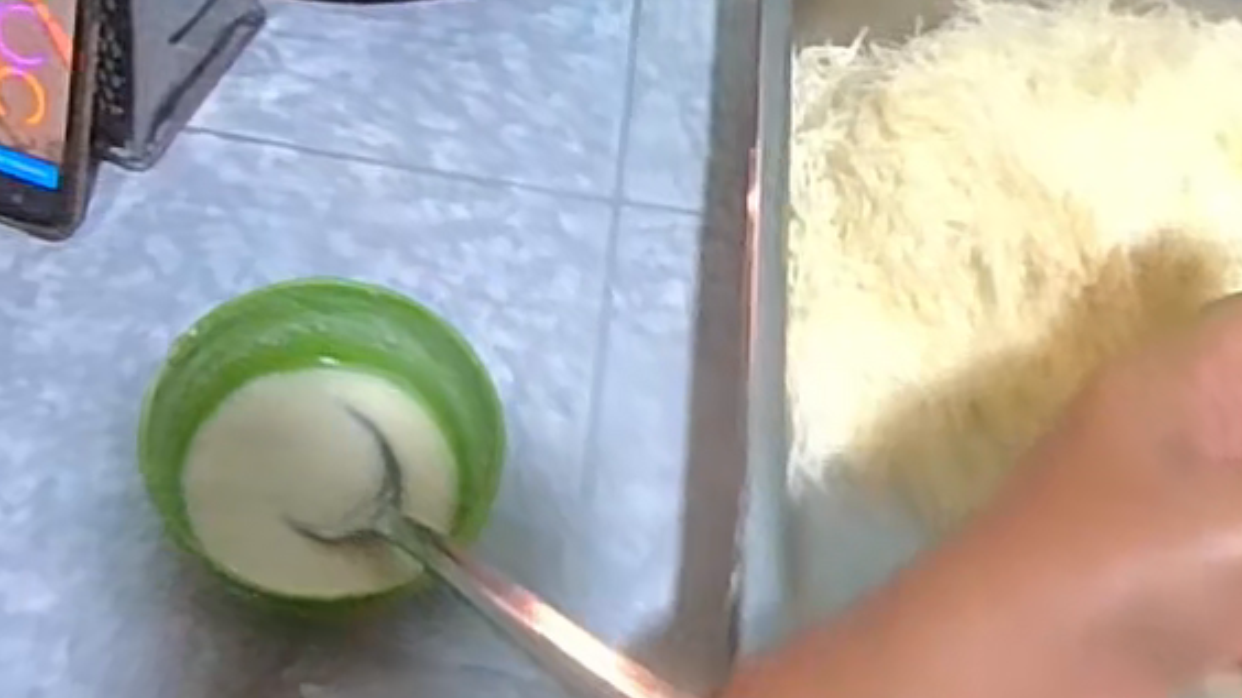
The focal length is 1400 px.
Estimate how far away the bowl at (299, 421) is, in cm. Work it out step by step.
Opposite edges: (137, 441), (506, 441)
True span ≈ 10.2 cm
Apparent span = 506 - 137 = 369 px
Depth = focal length × true span / apparent span = 1400 × 10.2 / 369 = 38.7 cm
